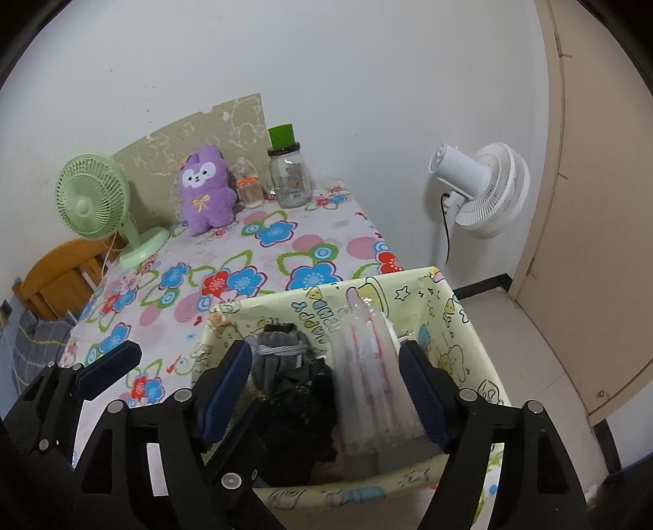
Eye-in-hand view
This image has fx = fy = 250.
**Question:** Need depth of point 412,308 from the camera. I need it in mm. A rough figure will do. Number only.
**Answer:** 214

**Question:** what depth is point 328,65 at
I need it in mm. A rough figure will do. Number only.
**Answer:** 455

**Question:** Estimate how far from the lens point 184,268 is. I need it in mm. A rough figure will do. Number only.
**Answer:** 441

**Question:** the depth at point 303,378? I need it in mm. A rough figure will do. Number only.
**Answer:** 155

**Question:** Nearer to camera: point 401,325, or point 435,81?
**Answer:** point 401,325

**Question:** What's the camera depth reading for point 130,268? I need it in mm. A rough figure will do. Number only.
**Answer:** 499

